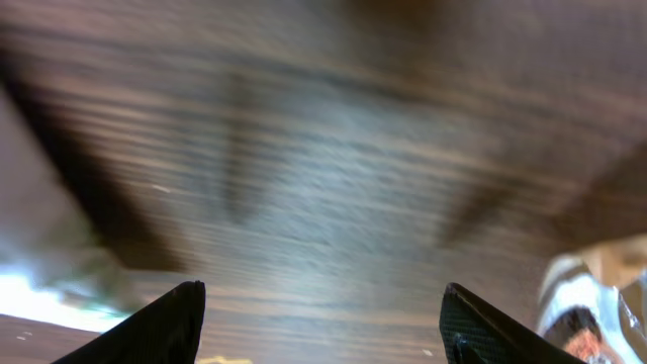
Would you say the spot at (86, 218) lies more than 26 centimeters from where the camera is?
no
The spot at (490, 143) closer than the spot at (123, 234)?
yes
Distance between the spot at (123, 234) and the spot at (558, 92) please
(Unit: cm) Roughly is fine.
about 14 centimeters
distance camera the spot at (335, 85)
(Unit: cm) Roughly is fine.
about 8 centimeters
Not the pixel distance, the real one: how far is the spot at (141, 202) from the spot at (128, 219) (cm)? Roughly is fine.
about 1 centimeter
Looking at this photo, what's the depth of the spot at (141, 202) (cm)? Roughly is fine.
about 11 centimeters
Camera-to-spot at (128, 219) range (cm)? Roughly is fine.
about 11 centimeters
